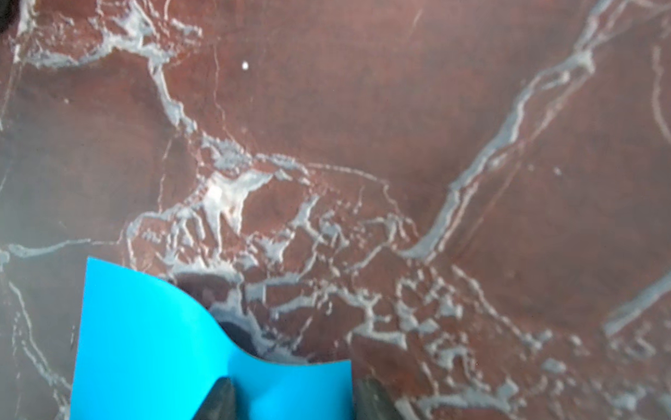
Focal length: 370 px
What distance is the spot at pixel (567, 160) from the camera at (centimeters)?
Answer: Roughly 8.9 cm.
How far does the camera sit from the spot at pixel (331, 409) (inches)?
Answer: Estimated at 3.9 in.
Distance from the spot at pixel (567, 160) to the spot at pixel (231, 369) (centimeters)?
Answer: roughly 10.0 cm
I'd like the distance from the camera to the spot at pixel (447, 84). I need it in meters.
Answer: I'd say 0.095 m.
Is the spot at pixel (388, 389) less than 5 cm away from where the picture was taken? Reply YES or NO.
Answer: NO.
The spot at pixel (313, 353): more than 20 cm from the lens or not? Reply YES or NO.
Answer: NO.
